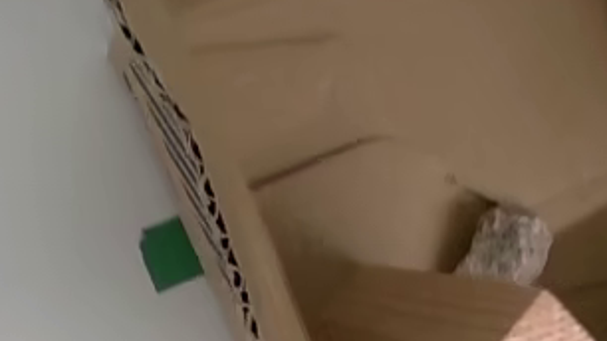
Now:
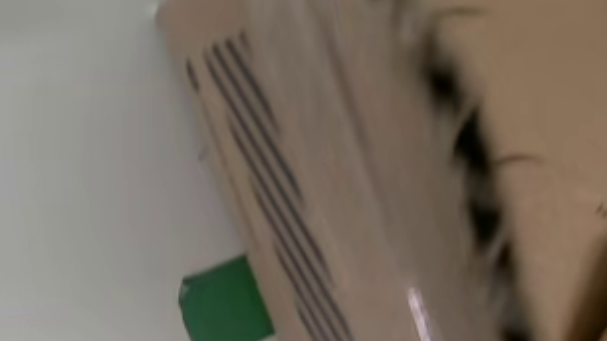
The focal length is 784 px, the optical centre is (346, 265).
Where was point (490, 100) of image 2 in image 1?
[353, 99]
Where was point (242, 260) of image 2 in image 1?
[177, 219]
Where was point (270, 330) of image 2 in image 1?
[201, 270]
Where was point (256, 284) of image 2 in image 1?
[188, 237]
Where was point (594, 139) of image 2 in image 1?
[438, 125]
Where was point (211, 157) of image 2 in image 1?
[149, 144]
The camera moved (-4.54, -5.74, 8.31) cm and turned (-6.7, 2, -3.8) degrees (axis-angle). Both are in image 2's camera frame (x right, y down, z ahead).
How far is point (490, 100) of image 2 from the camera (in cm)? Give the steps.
Match in image 1: (353, 99)
Lens distortion: small
Corrected for the turn = (353, 99) rotated by (6.7, -2, 3.8) degrees = (340, 0)
Shift in x = 340 − 490 = -150 px
Pixels from centre = 340 − 346 = -6 px
Depth = (focal length × move right − pixels from centre × move ahead) ÷ shift = (784 × (-4.54) − (-6) × 8.31) ÷ (-150) = (-3559.36 − (-49.86)) ÷ (-150) = -3509.5 ÷ (-150) = 23.4 cm
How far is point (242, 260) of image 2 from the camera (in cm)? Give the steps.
Match in image 1: (177, 219)
Lens distortion: small
Corrected for the turn = (177, 219) rotated by (6.7, -2, 3.8) degrees = (152, 113)
Shift in y = 113 − 260 = -147 px
Pixels from centre = 113 − 265 = -152 px
Depth = (focal length × move down − pixels from centre × move ahead) ÷ shift = (784 × (-5.74) − (-152) × 8.31) ÷ (-147) = (-4500.16 − (-1263.12)) ÷ (-147) = -3237.04 ÷ (-147) = 22.0 cm
